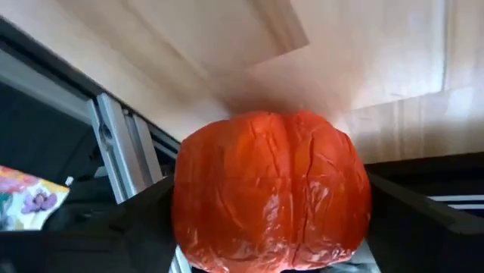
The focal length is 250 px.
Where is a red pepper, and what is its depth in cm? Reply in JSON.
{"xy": [271, 197], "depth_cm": 6.8}
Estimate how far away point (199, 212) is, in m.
0.07
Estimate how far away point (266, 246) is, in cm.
6.9
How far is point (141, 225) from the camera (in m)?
0.07
